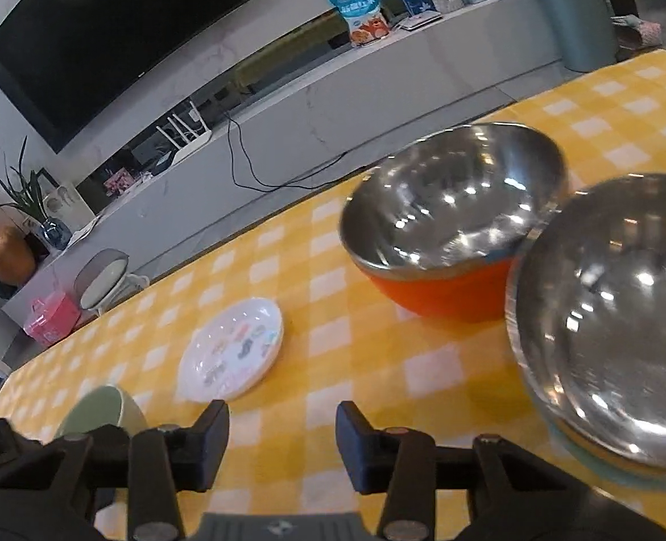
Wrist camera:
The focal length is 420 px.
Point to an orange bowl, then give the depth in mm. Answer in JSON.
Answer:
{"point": [448, 221], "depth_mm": 235}
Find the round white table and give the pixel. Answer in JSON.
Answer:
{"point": null}
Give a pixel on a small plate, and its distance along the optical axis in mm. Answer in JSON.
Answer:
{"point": [231, 350], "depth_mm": 310}
